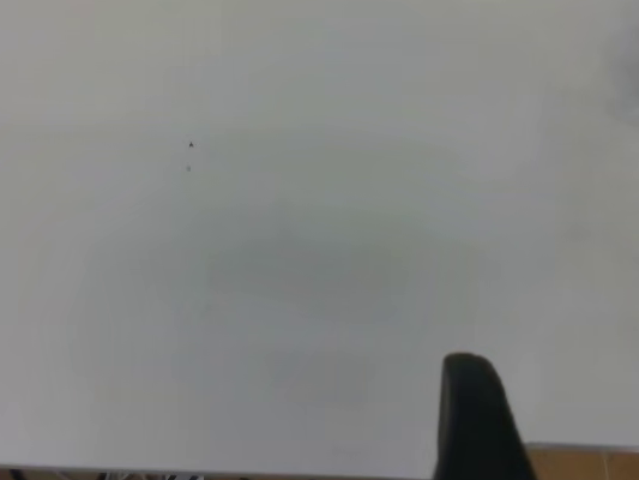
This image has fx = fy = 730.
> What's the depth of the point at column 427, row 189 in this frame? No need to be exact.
22 inches
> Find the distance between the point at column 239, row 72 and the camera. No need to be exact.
23 inches
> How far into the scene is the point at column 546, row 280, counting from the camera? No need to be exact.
20 inches
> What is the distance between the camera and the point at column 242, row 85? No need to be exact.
23 inches
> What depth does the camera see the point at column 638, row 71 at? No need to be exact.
23 inches
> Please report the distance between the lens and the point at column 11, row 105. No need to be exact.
23 inches
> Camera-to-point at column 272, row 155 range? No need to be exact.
22 inches
